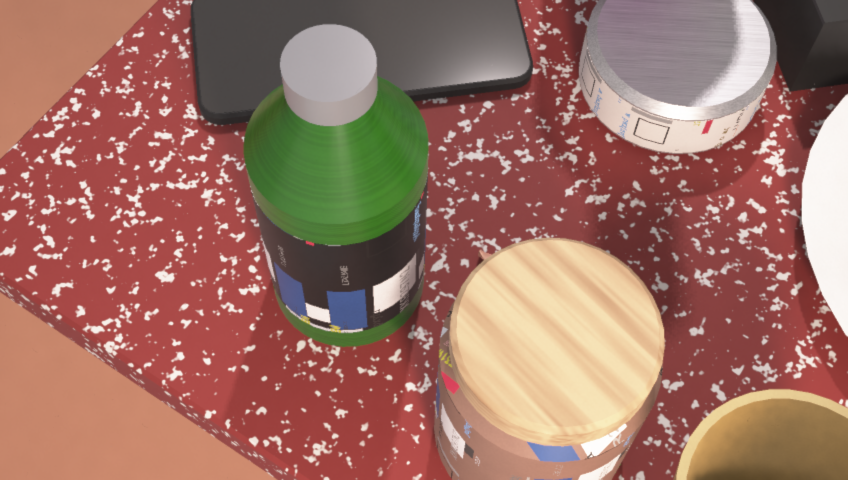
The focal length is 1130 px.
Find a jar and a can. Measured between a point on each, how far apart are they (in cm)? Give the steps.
Jar: at (546, 365), depth: about 35.9 cm
Can: at (676, 70), depth: about 49.6 cm
Gap in the image plane: about 13.5 cm
Depth gap = 49.6 - 35.9 = 13.7 cm
Distance = sqrt(gap in the image plane^2 + depth gap^2) = sqrt(13.5^2 + 13.7^2) = 19.2 cm
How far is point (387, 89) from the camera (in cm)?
38.2
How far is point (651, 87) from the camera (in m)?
0.492
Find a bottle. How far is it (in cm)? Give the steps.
Location: (340, 190)
Opposite edges: (254, 204), (427, 166)
Size in pixels = sqrt((427 - 254)^2 + (204 - 166)^2) = 177 px
True size: about 6.2 cm
Depth = focal length * true size / size in pixels = 1130 * 6.2 / 177 = 39.6 cm
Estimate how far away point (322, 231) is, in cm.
38.3
